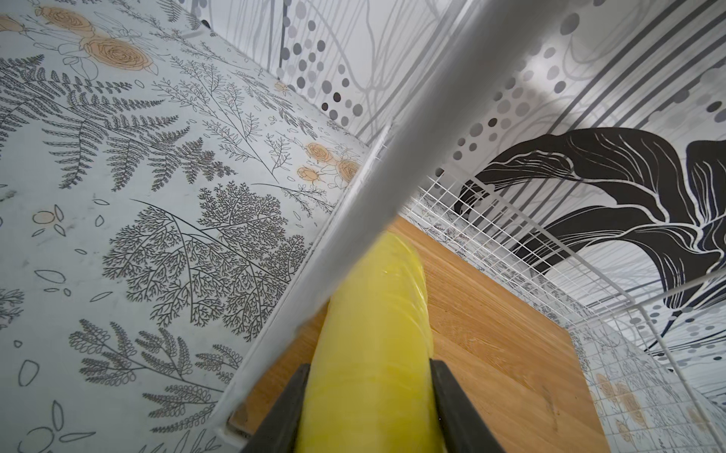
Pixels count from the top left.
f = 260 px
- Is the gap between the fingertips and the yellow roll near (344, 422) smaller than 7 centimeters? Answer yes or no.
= Yes.
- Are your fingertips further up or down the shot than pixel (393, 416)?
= Up.
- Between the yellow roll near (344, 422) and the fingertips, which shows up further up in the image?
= The fingertips.
